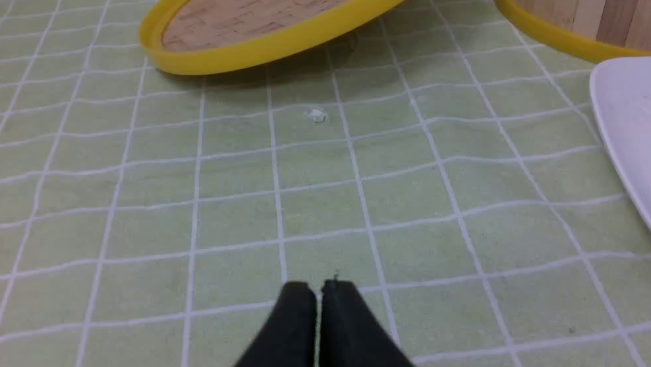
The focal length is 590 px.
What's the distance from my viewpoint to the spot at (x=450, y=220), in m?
0.318 m
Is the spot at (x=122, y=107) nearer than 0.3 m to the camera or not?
no
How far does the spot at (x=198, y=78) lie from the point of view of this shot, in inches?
17.5 in
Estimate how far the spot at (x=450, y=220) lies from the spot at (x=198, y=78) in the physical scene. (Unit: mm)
227 mm
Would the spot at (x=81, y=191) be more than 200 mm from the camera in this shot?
yes
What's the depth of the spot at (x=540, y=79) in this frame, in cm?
40.9 cm
